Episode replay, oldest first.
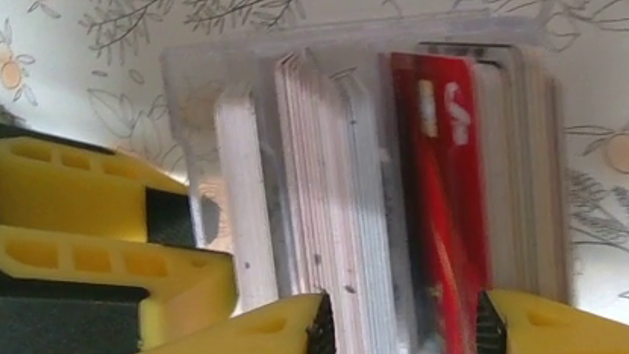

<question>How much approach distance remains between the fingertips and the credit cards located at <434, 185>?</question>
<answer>Looks like 24 millimetres.</answer>
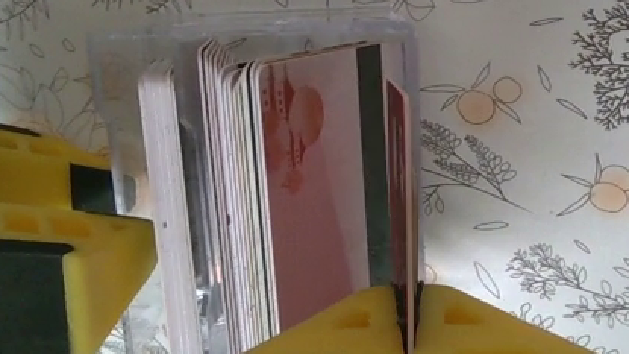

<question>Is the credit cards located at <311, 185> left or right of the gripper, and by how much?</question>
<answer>I'd say 21 millimetres to the left.</answer>
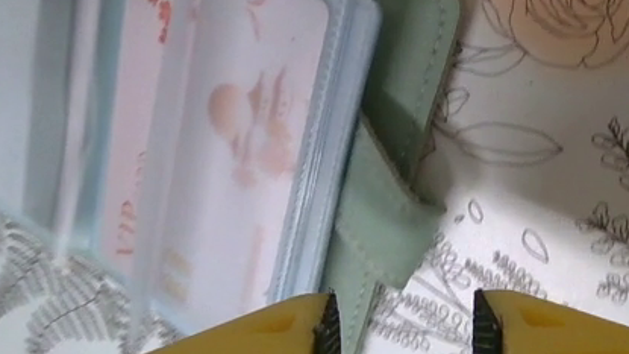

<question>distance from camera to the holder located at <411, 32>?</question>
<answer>Maybe 118 millimetres.</answer>
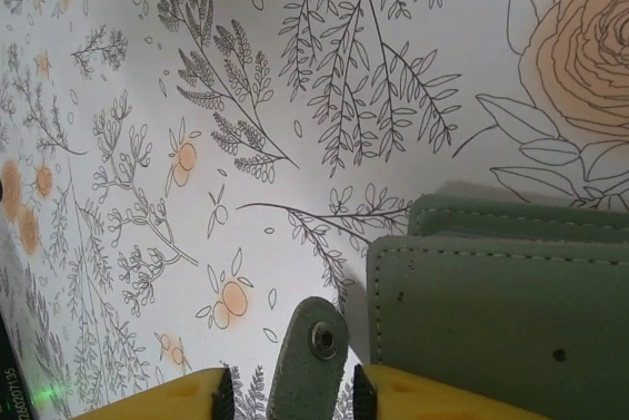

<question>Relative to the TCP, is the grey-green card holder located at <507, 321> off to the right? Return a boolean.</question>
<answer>True</answer>
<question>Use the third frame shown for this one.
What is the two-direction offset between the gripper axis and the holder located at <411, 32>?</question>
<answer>It needs 1 millimetre to the right and 32 millimetres up.</answer>
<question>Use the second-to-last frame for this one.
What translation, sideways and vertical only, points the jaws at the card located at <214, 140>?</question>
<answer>Correction is 43 millimetres to the left and 5 millimetres up.</answer>
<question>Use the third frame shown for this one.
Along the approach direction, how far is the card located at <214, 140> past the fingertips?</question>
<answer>That'd be 47 millimetres.</answer>
